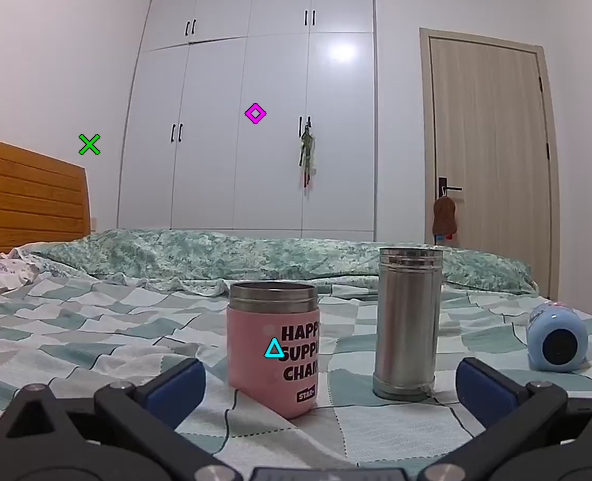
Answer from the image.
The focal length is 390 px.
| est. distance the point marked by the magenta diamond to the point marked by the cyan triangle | 2.4 m |
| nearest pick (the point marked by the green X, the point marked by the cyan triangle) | the point marked by the cyan triangle |
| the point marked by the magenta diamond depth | 2.5 m |
